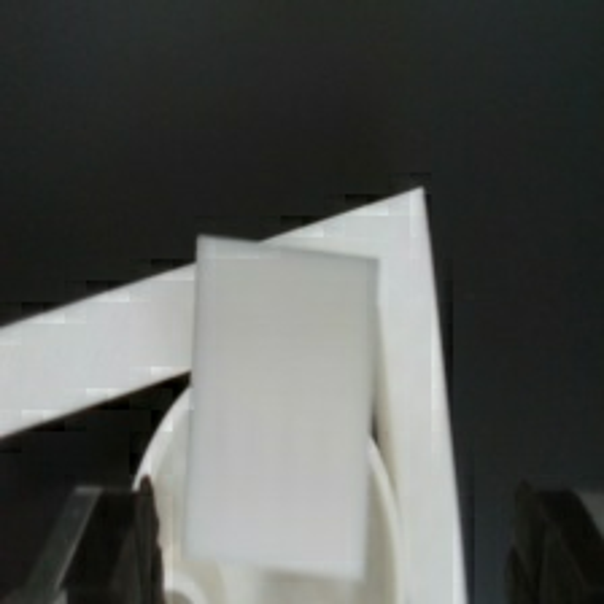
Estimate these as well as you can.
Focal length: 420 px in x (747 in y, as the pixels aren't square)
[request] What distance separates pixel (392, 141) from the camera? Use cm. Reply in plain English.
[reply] Its depth is about 18.3 cm.
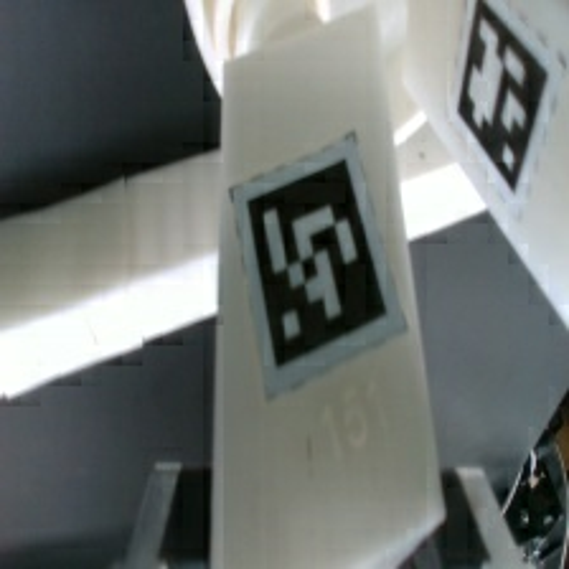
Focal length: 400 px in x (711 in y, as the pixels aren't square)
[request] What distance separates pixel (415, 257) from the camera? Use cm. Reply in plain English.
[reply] Its depth is about 22.6 cm.
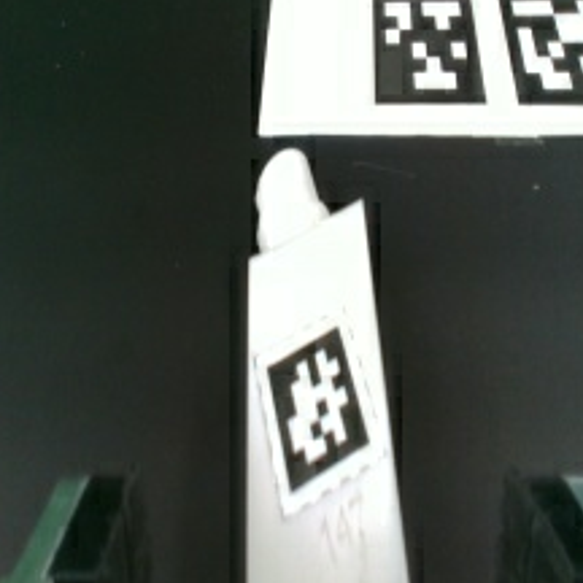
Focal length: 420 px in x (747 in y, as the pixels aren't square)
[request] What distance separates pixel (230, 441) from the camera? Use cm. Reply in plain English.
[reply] Its depth is about 14.2 cm.
